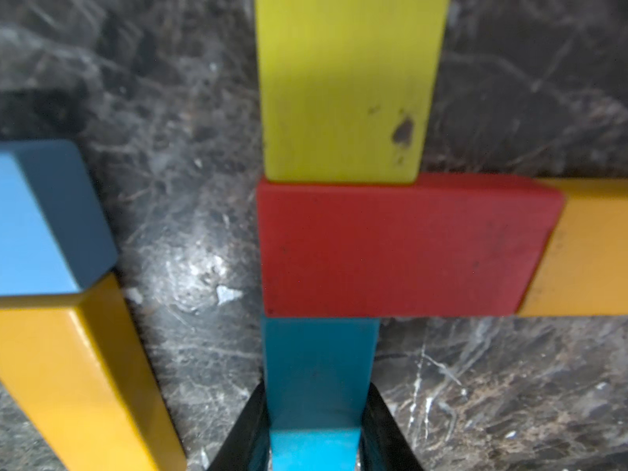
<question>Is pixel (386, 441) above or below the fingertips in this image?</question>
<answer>below</answer>
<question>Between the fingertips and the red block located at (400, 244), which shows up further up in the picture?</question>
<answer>the red block located at (400, 244)</answer>
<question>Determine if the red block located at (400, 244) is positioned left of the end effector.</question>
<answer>no</answer>
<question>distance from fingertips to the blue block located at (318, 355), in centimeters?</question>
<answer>3.3 cm</answer>
